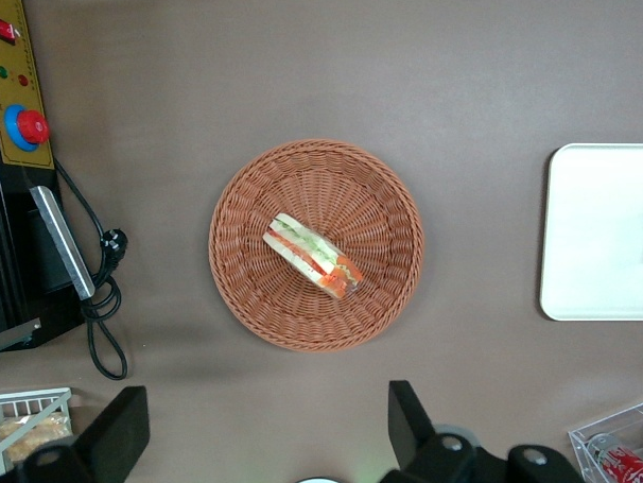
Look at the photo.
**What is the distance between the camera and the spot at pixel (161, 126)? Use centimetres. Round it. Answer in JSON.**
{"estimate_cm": 60}

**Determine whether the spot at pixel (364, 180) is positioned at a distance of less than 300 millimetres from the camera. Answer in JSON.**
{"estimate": false}

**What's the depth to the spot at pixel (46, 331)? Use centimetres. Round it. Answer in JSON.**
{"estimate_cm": 53}

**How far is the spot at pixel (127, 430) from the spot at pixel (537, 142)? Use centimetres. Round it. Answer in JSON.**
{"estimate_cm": 64}

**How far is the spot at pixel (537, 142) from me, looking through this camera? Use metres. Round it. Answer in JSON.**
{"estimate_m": 0.60}

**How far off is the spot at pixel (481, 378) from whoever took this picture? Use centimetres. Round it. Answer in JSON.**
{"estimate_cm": 64}

